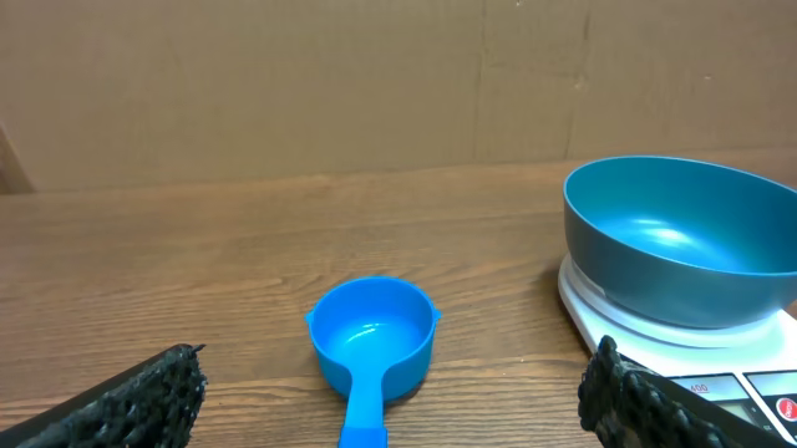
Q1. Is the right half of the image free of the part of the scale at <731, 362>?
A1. no

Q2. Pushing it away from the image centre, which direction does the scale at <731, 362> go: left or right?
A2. right

